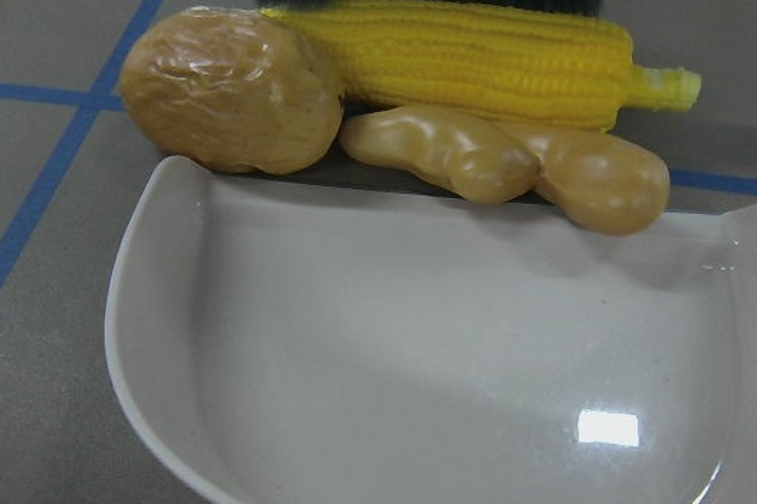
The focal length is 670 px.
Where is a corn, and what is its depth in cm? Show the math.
Position in the image: (491, 62)
Opposite edges: (311, 40), (698, 86)
Span in pixels = √((698 − 311)² + (86 − 40)²) = 390 px
True span ≈ 16.3 cm
Distance from the camera = focal length × true span ÷ span in pixels = 670 × 16.3 ÷ 390 = 28.0 cm
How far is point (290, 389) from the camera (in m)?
0.229
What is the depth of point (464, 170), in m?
0.263
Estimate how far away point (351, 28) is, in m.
0.270
